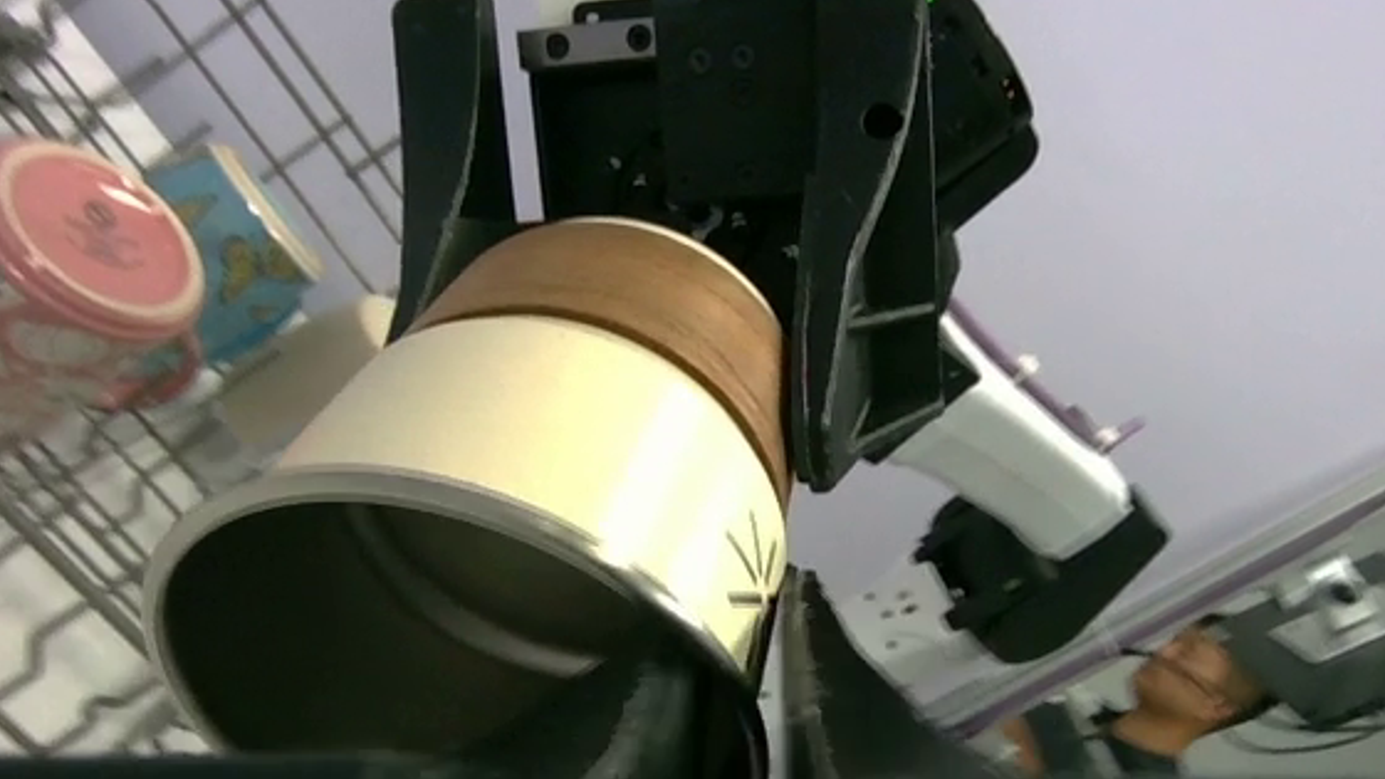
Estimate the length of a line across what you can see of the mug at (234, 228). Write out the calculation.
Actual size ≈ 10.0 cm
Endpoints: (209, 148), (270, 338)
Apparent size = √((270 − 209)² + (338 − 148)²) = 200 px
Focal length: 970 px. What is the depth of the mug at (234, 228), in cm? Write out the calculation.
Distance from the camera = focal length × actual size ÷ apparent size = 970 × 10.0 ÷ 200 = 48.5 cm
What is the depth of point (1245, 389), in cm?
87.1
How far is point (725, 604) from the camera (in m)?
0.122
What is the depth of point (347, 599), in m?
0.151
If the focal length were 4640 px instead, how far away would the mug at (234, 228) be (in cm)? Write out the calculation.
Distance from the camera = focal length × actual size ÷ apparent size = 4640 × 10.0 ÷ 200 = 232.0 cm
